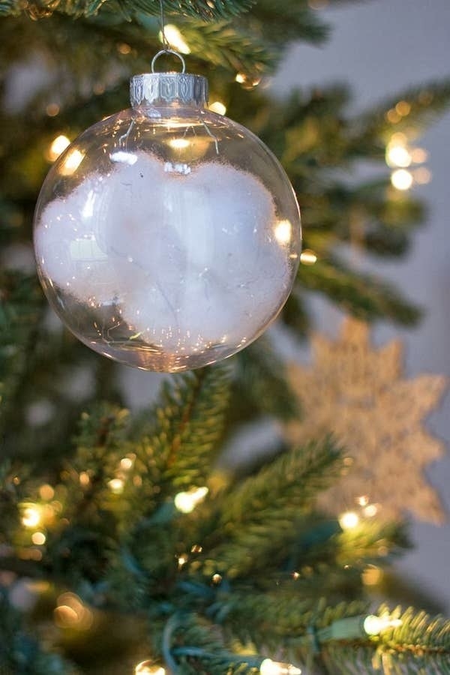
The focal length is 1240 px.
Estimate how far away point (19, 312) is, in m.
0.46
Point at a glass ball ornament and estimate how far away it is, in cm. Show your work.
Location: (166, 230)
Edge pixels: (166, 73), (166, 370)
Apparent size = 370 - 73 = 297 px
Real size ≈ 8.7 cm
Distance = focal length · real size / apparent size = 1240 · 8.7 / 297 = 36.3 cm
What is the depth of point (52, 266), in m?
0.37
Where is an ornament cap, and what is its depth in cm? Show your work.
Location: (168, 89)
Edge pixels: (130, 89), (207, 90)
Apparent size = √((207 - 130)² + (90 - 89)²) = 77 px
Real size ≈ 2.3 cm
Distance = focal length · real size / apparent size = 1240 · 2.3 / 77 = 37.0 cm
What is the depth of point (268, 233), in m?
0.36
